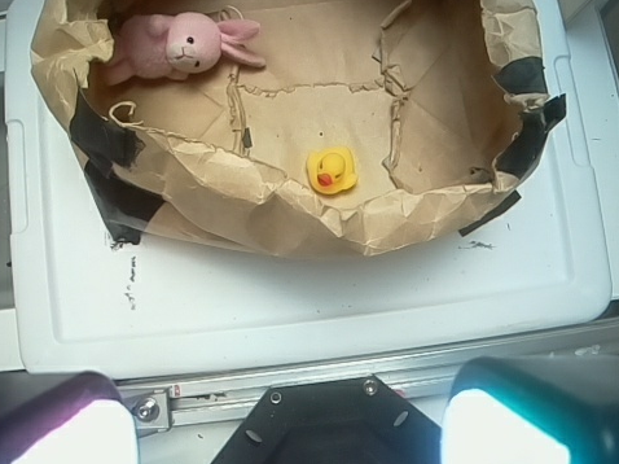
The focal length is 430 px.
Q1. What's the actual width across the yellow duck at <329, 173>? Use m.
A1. 0.032 m wide.

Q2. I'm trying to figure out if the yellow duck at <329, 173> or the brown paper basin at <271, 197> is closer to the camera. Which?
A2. The brown paper basin is nearer the lens.

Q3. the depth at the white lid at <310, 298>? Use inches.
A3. About 11.3 in from the camera.

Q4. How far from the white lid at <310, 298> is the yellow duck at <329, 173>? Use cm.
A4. Somewhere around 8.4 cm.

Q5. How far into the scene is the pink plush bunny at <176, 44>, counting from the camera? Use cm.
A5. Roughly 26.7 cm from the viewpoint.

